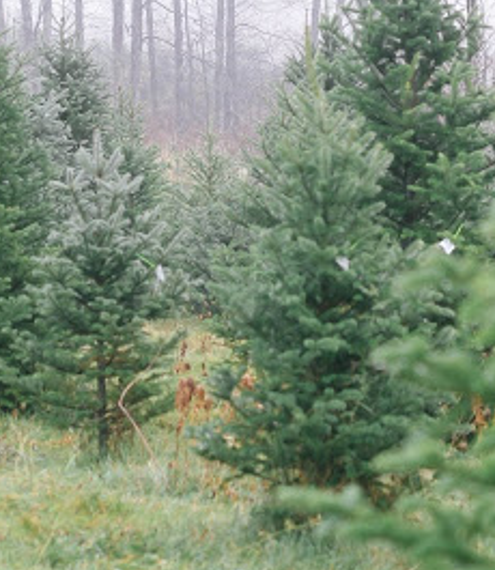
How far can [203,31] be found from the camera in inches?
1310

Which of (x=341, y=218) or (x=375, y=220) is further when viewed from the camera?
(x=375, y=220)

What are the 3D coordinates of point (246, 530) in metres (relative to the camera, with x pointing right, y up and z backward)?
(-0.02, -1.34, -5.80)

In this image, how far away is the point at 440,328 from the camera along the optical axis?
6862 mm

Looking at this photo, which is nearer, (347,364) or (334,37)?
(347,364)

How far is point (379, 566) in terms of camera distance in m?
5.42

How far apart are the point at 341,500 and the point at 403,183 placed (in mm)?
6028

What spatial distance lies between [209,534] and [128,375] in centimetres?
209

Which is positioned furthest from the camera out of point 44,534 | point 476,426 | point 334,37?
point 334,37

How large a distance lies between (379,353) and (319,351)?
10.7ft

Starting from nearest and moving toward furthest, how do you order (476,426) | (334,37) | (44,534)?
(44,534) → (476,426) → (334,37)

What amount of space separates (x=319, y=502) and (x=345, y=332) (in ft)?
11.9

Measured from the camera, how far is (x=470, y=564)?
212 cm

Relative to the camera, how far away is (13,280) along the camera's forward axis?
8.69 m

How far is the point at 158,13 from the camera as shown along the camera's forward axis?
57.8 m

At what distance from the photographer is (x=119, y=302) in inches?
292

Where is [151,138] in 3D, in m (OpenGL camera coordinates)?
(-2.53, 3.85, -25.89)

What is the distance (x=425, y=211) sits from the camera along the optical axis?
8.00m

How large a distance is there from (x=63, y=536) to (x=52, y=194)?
17.1 feet

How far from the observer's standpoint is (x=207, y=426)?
5990 mm

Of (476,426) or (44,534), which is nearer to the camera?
(44,534)

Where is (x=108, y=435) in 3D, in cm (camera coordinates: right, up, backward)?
(-105, -111, -768)

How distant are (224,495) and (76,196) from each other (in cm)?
243
